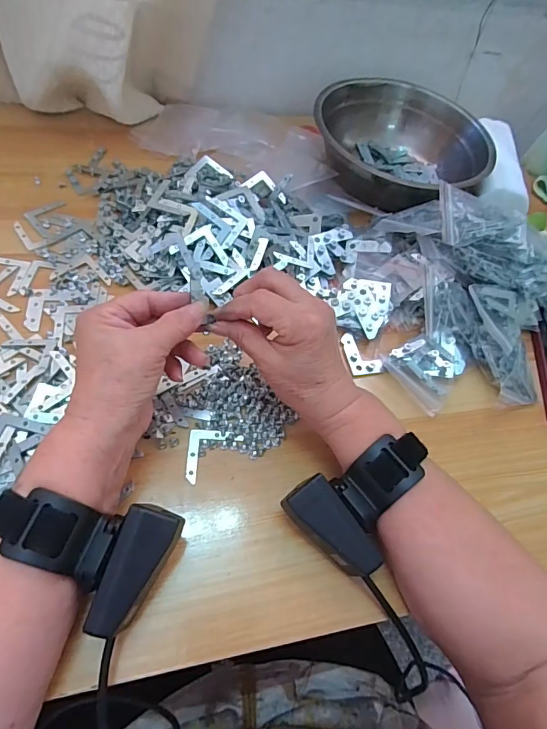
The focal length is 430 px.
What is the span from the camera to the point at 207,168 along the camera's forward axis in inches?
19.03

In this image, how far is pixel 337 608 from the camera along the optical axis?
291 millimetres

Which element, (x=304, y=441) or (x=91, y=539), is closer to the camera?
(x=91, y=539)

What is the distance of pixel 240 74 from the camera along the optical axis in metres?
0.567

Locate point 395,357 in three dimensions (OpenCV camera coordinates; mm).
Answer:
(111, -6, 393)

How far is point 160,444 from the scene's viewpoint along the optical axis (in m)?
0.329

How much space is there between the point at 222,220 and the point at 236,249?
3.1 cm

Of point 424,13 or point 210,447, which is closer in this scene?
point 210,447

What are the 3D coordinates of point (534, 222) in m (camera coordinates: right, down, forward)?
(0.316, -0.173, 0.523)

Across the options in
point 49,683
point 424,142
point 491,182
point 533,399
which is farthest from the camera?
point 424,142

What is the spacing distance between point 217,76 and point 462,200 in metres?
0.364

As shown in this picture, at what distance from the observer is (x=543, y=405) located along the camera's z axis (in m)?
0.402

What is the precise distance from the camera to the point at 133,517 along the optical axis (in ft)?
0.819

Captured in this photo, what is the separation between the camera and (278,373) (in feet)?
0.963

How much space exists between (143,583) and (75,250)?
317mm

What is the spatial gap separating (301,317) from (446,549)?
169mm

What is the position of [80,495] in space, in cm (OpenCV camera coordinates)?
(-10.6, 7.2, 23.8)

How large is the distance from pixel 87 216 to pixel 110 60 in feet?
0.506

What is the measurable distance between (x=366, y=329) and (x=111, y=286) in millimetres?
242

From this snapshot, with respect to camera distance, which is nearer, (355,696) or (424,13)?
(355,696)

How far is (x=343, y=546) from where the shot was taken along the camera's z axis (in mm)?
281

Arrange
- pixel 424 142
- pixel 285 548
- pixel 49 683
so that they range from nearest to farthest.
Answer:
pixel 49 683, pixel 285 548, pixel 424 142

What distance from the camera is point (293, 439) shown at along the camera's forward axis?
0.347 metres
